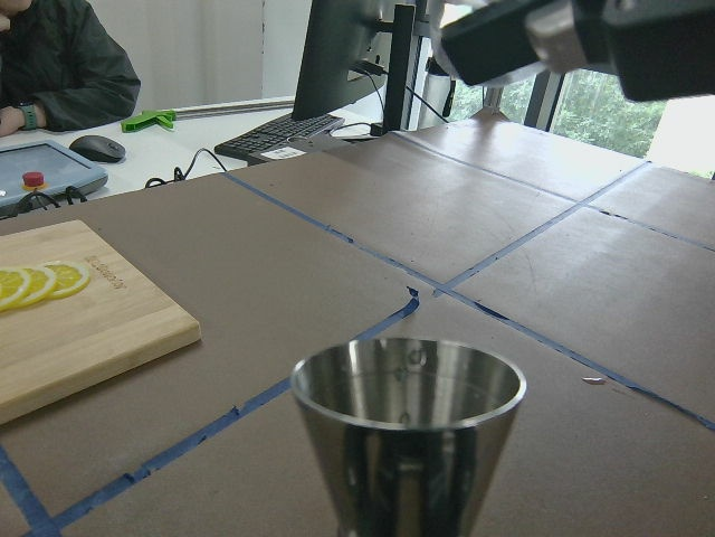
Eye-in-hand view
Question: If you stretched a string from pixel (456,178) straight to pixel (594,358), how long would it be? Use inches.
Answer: ~18.0 inches.

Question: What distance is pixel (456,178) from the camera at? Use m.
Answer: ~0.864 metres.

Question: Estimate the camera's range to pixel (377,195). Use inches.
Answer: ~30.0 inches.

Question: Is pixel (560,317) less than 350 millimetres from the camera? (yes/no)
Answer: No.

